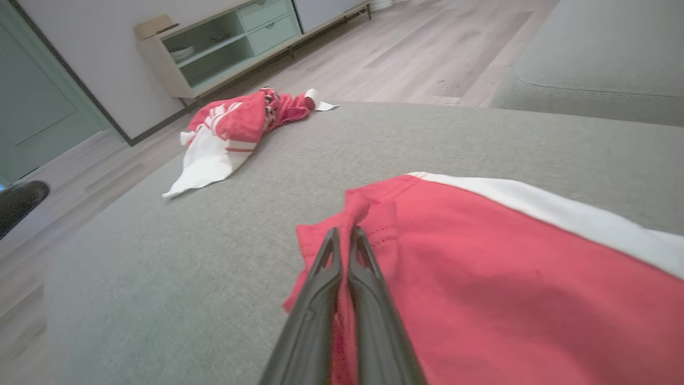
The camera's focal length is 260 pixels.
The range from the camera to the point at (52, 141) is 2.0 m.
The point at (570, 347) sits 0.1 m from the camera.
The point at (65, 201) lies at roughly 1.5 m from the camera.
The camera's distance to the point at (492, 159) comes out to 0.2 m.
In this image, the point at (298, 24) is behind the folded red shorts at (480, 278) by roughly 1.9 m.
The 3D distance between the point at (492, 159) and the point at (65, 201) comes to 2.2 m.
Along the camera's viewing axis, the point at (110, 163) is 1.7 m out.
The point at (76, 140) sits 2.1 m from the camera.
